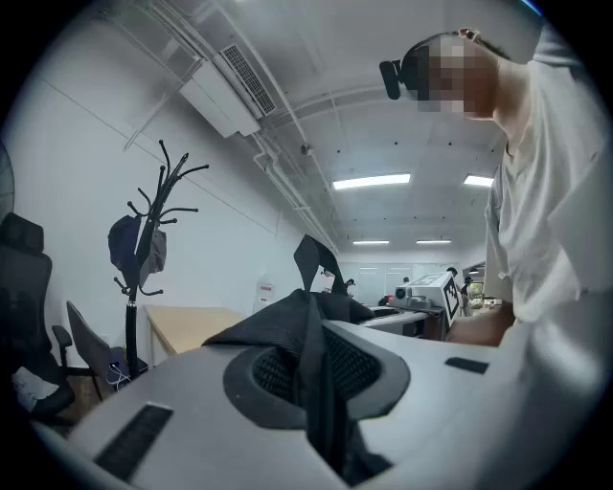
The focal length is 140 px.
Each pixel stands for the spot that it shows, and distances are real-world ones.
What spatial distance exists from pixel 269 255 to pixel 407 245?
5.32 metres

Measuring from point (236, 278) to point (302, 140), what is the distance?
2.59 m

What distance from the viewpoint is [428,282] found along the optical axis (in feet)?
0.59

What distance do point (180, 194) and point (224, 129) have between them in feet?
3.17

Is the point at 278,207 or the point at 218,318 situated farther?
the point at 278,207

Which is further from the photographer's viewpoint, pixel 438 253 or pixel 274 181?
pixel 438 253

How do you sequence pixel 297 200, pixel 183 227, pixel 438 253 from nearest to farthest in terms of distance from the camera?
pixel 183 227
pixel 297 200
pixel 438 253

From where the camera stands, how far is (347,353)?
7.4 centimetres

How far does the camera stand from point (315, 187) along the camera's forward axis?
139.31 inches

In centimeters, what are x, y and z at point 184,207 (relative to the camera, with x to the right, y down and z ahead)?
(-136.8, -43.0, 128.3)

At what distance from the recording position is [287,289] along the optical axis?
3.23 meters

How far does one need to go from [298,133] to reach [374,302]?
17.967ft

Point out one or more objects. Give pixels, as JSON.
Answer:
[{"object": "coat rack", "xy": [142, 252]}]

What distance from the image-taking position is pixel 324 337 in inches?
3.85

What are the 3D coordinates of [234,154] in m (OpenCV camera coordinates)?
(-1.119, -1.387, 1.833)

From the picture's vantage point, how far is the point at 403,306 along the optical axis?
0.19 meters

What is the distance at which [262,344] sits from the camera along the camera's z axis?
7.3 centimetres

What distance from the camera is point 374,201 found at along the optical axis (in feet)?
12.39
